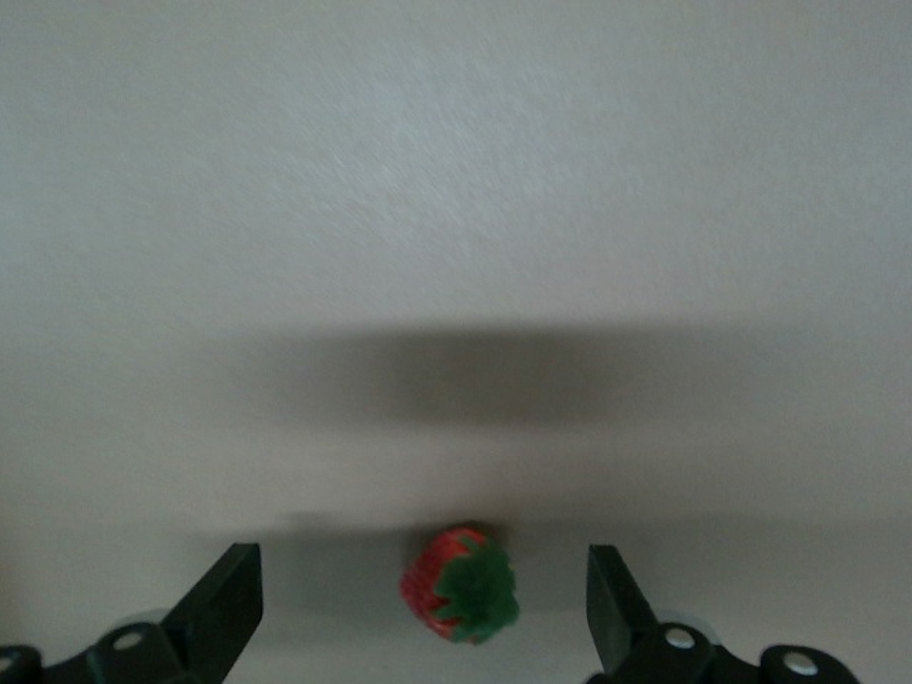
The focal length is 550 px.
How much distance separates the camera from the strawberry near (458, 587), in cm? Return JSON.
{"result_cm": 15.7}

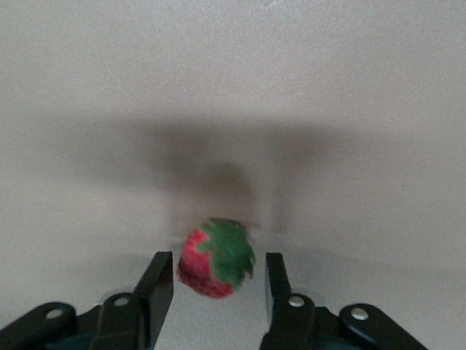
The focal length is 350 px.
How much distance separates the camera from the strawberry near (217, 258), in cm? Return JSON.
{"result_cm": 13.8}

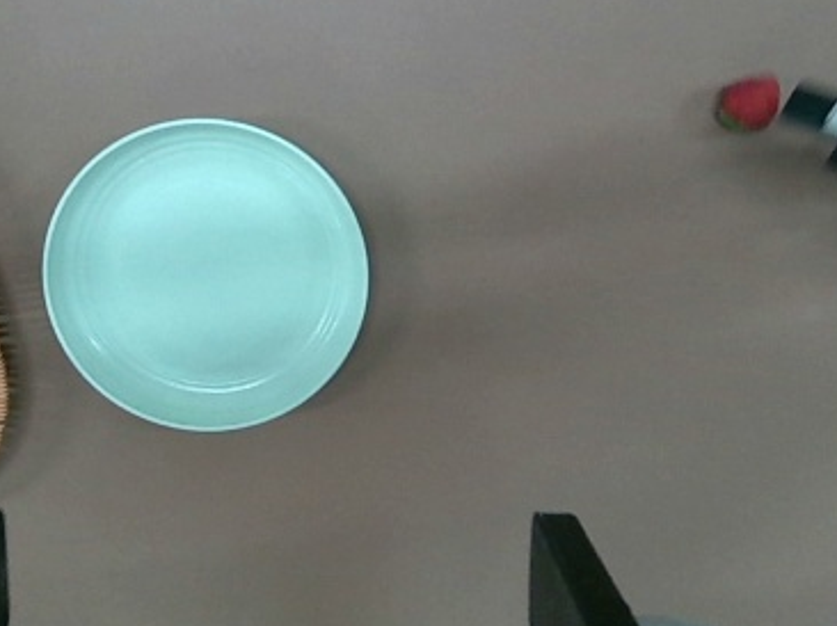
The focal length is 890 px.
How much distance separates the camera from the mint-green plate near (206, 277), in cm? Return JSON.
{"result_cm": 55.8}

